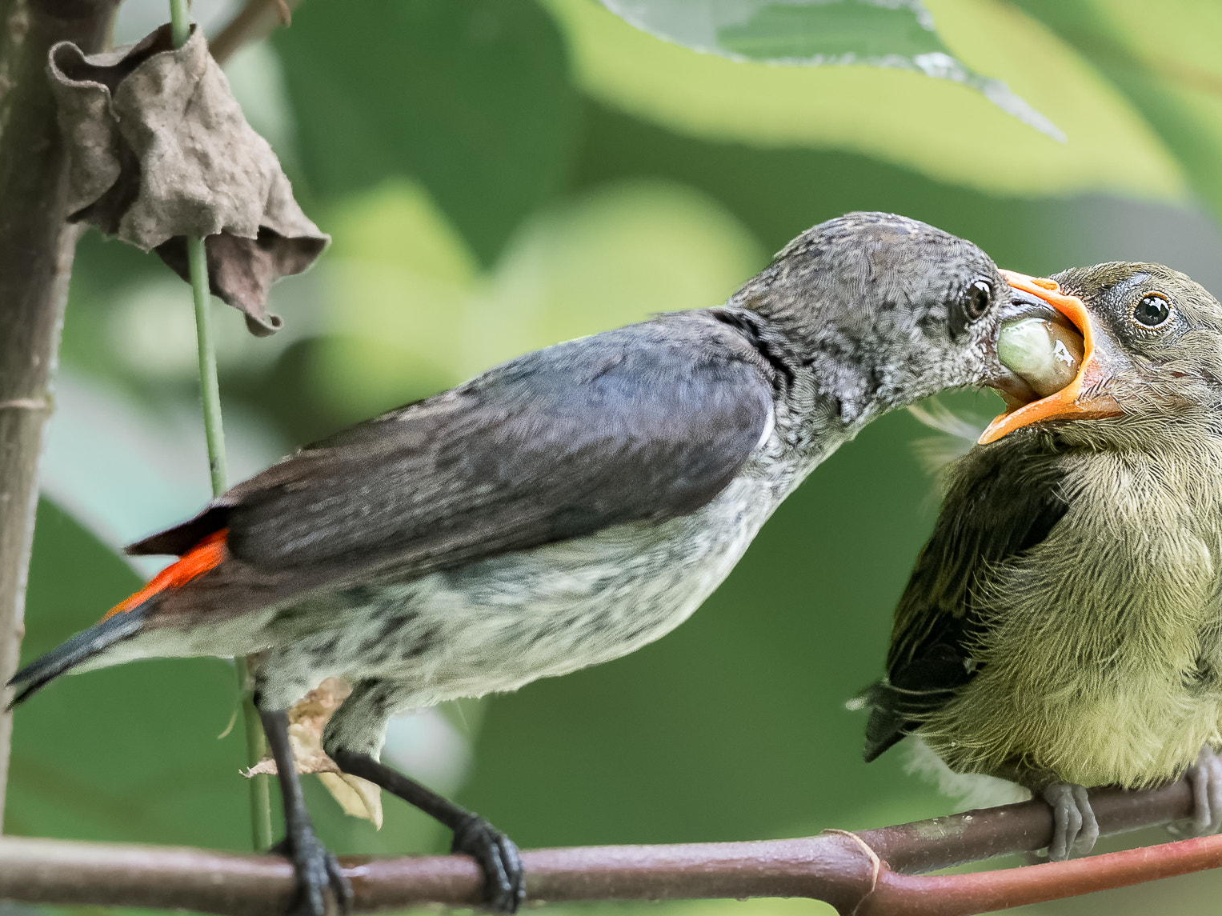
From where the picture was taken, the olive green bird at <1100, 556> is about 15 cm away.
